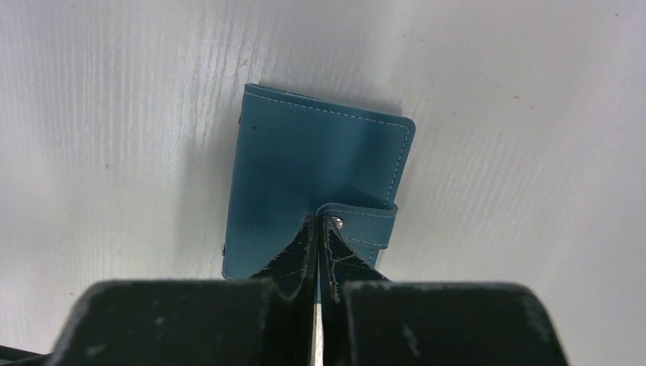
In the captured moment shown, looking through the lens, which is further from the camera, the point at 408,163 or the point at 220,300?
the point at 408,163

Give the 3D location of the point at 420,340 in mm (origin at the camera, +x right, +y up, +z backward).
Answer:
(9, -15, -31)

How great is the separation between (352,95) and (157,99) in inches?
3.75

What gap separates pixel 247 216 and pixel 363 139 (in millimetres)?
69

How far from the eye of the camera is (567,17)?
140 millimetres

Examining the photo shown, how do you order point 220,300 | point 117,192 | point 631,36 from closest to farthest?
point 220,300
point 631,36
point 117,192

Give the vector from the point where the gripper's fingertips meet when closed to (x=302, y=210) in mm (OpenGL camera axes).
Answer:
(-8, 4, -10)

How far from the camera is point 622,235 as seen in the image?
0.172 meters

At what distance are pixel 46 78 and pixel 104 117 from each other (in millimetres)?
31

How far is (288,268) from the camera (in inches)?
3.41

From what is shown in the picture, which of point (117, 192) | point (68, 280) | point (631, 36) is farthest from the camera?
point (68, 280)

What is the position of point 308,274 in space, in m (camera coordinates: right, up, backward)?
(-0.003, -0.023, -0.083)

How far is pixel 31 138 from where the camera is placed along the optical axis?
0.561 ft

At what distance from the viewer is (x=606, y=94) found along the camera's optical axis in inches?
5.87

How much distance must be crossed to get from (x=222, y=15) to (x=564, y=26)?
0.150m

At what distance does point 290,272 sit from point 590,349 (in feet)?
0.722

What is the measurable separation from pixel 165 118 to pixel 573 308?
0.248m

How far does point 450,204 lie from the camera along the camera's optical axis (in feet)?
0.561

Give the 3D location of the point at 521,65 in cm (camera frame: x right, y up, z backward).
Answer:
(9.0, 5.3, -14.7)

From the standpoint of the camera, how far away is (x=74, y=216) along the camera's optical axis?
7.30 inches

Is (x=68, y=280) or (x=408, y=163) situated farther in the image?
(x=68, y=280)

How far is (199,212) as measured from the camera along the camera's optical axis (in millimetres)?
180

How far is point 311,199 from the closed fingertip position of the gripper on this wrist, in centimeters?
1.2

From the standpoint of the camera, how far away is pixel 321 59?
0.151 m

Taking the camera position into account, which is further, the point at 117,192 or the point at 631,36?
the point at 117,192

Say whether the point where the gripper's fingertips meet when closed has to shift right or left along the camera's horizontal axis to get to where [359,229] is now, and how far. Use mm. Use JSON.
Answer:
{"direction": "right", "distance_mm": 20}

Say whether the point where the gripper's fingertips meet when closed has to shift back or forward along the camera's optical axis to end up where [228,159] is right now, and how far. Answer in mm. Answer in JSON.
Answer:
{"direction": "forward", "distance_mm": 20}
